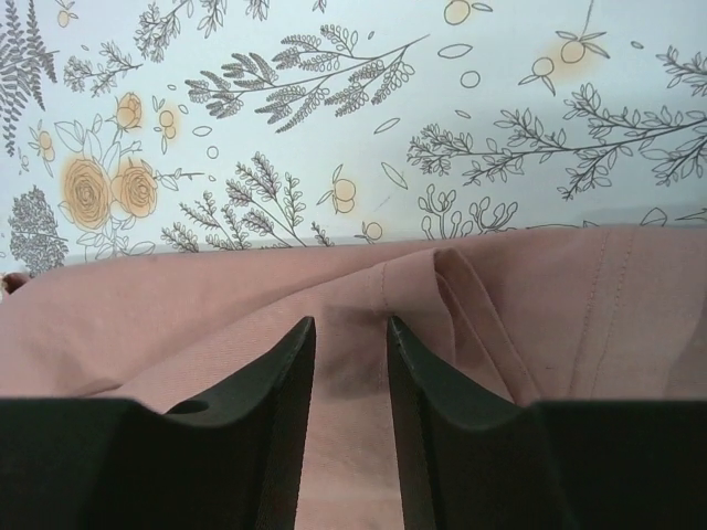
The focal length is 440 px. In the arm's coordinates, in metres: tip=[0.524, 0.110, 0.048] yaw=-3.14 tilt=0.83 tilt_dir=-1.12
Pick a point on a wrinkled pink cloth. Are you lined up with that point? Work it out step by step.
Wrinkled pink cloth: at (544, 314)
Spot straight below the gripper: (360, 319)
Offset right in the image ≈ 0.060 m
Offset up in the image ≈ 0.006 m
Image right, in the arm's axes = (cos(yaw), sin(yaw)) = (cos(-3.14), sin(-3.14)) = (-1.000, -0.002)
Image up, in the arm's axes = (-sin(yaw), cos(yaw)) = (0.002, -1.000)
Move = offset right * image right + offset up * image up = 0.060 * (-1.000, -0.002) + 0.006 * (0.002, -1.000) = (-0.060, -0.006) m
Goal = tip + move = (0.524, 0.110) + (-0.060, -0.006) = (0.464, 0.104) m
Length of the move = sqrt((-0.060)^2 + (-0.006)^2) = 0.060 m
Lined up (within 0.02 m)? 0.060 >= 0.02, so no
